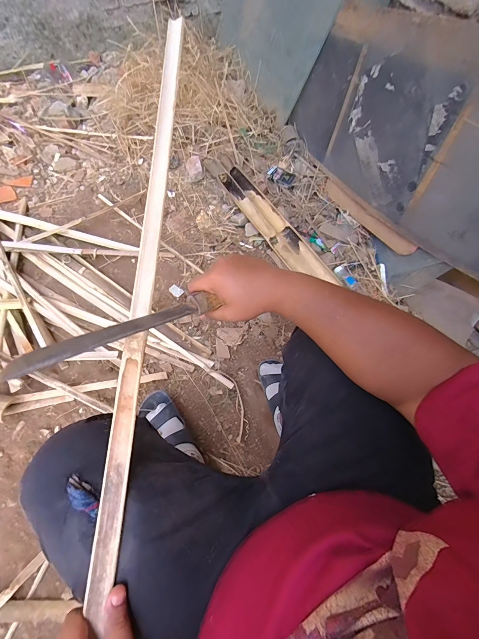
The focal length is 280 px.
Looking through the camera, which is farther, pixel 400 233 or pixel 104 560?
pixel 400 233

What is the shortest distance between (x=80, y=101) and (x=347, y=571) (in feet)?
6.02

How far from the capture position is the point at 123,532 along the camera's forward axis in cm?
31.6

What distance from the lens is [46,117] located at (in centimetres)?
123.4

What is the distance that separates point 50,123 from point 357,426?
5.359ft

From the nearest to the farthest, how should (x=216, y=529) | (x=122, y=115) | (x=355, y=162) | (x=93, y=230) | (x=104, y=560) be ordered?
1. (x=104, y=560)
2. (x=216, y=529)
3. (x=355, y=162)
4. (x=93, y=230)
5. (x=122, y=115)

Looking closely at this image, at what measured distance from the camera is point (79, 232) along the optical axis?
40.63 inches

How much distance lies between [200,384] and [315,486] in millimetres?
483

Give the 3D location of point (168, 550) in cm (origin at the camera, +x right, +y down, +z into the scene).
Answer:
(-8.3, 26.8, 33.0)

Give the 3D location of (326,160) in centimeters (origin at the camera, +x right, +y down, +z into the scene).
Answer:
(33.8, -61.5, 109.6)

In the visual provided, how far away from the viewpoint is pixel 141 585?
30.9 cm

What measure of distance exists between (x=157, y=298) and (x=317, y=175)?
31.69 inches

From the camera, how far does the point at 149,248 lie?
0.38 metres

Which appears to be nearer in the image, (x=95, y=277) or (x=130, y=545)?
(x=130, y=545)

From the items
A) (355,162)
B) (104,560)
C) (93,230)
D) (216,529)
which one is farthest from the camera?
(93,230)

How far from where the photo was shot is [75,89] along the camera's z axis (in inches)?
52.26

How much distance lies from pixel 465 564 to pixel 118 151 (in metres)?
1.51

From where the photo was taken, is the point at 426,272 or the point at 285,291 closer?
the point at 285,291

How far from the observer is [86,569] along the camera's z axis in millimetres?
305

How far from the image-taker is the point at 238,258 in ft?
1.22

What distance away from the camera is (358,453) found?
374 millimetres

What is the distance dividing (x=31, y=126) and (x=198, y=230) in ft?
2.89

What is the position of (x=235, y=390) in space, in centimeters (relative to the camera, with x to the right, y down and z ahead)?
(-1.1, 20.0, 80.3)
